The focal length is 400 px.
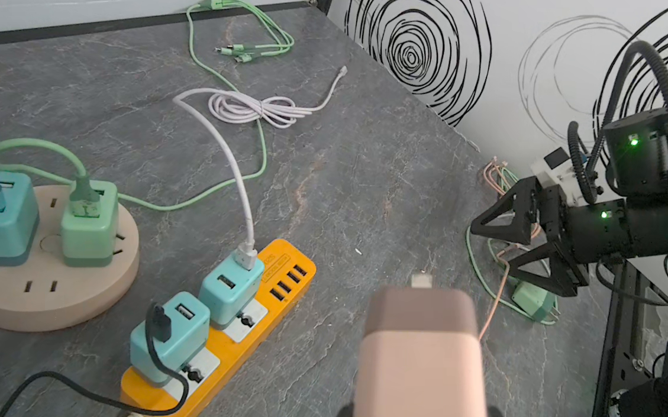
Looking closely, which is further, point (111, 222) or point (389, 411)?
point (111, 222)

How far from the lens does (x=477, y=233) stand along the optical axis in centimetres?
42.2

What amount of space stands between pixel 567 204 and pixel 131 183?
16.86 inches

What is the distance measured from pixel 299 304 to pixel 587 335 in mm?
393

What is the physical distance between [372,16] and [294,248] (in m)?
0.547

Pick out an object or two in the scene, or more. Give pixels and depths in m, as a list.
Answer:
- pink plug [418, 409]: 0.075 m

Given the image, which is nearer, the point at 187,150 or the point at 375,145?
the point at 187,150

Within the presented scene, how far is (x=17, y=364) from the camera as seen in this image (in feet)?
1.018

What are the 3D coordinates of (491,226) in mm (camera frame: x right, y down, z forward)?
(173, 19, 409)

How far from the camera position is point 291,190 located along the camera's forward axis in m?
0.473

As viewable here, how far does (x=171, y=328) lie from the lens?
265 millimetres

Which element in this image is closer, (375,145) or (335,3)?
(375,145)

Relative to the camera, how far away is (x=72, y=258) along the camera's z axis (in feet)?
1.041

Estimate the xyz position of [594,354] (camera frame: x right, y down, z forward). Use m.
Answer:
(0.343, 0.182, 0.468)

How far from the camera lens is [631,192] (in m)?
0.310

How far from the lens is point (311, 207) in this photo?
0.466 m

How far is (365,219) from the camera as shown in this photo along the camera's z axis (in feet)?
1.579

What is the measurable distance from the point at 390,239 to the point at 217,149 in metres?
0.216
